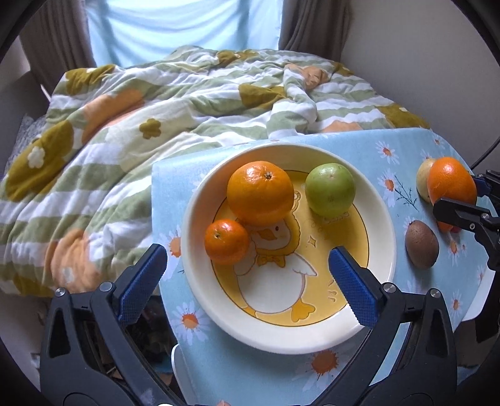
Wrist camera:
distance from camera to the green fruit seen at column 330, row 186 ... 15.6 cm
the mandarin seen at column 259, row 188 camera depth ... 14.6 cm
depth to the cream plate ... 14.2 cm
width of the mandarin seen at column 259, row 188 in scene ... 5.5 cm
